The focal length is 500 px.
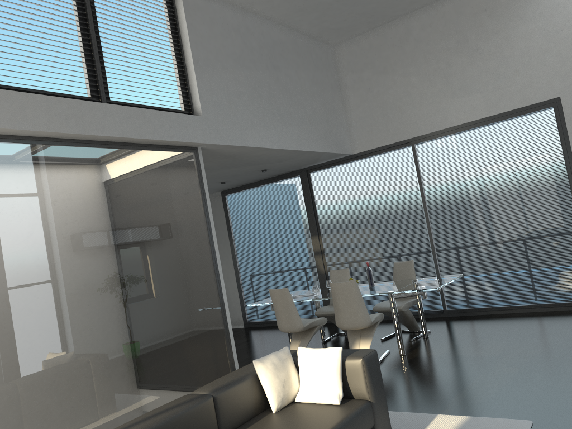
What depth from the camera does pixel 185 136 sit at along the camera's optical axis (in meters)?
5.08

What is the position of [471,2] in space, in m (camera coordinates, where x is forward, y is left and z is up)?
(6.82, -2.55, 2.92)

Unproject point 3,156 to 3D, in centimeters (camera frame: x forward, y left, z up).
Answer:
(375, 214, 44)

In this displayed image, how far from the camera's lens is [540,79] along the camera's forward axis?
20.9 feet

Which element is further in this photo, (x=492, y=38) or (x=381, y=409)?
(x=492, y=38)

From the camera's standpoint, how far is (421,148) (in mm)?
7359

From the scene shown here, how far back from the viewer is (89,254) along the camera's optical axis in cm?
417

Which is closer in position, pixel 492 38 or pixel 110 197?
pixel 110 197

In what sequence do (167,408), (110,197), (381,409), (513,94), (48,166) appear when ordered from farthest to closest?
1. (513,94)
2. (110,197)
3. (48,166)
4. (381,409)
5. (167,408)

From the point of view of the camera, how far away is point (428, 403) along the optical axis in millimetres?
4089

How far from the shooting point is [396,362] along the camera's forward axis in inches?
213

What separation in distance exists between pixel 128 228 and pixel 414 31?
5.18m

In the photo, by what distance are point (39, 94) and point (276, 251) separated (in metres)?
5.59

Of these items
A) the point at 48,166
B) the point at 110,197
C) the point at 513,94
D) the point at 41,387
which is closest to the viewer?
the point at 41,387

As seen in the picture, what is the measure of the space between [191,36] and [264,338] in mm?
4898

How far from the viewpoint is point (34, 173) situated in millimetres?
3910

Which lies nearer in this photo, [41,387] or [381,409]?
[381,409]

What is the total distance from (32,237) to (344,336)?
468 cm

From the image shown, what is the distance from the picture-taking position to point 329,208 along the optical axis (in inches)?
330

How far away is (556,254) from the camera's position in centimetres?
640

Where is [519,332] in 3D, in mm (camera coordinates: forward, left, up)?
(5753, -2709, -1366)

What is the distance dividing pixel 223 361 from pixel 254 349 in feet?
7.50

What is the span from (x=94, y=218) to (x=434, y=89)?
5.14 m
